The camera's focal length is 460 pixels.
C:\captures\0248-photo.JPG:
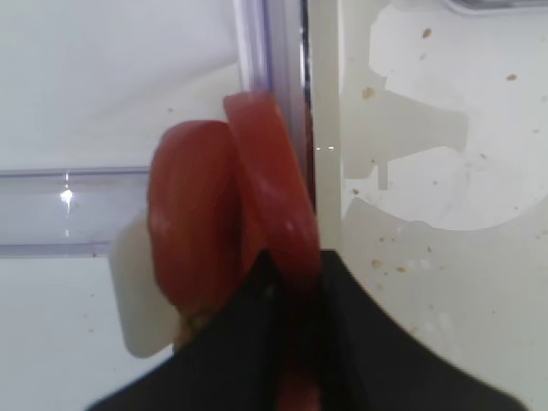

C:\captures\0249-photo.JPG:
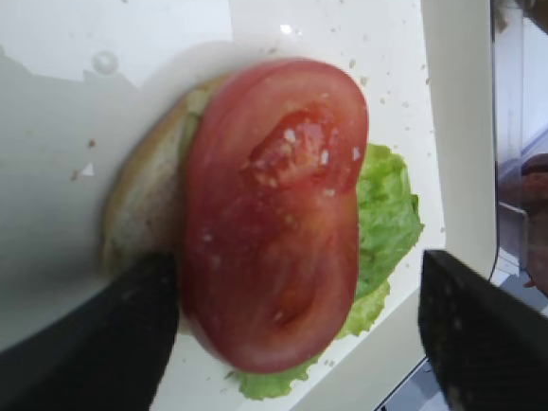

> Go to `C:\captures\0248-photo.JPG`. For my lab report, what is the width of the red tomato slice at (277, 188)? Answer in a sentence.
It measures about 1.2 centimeters.
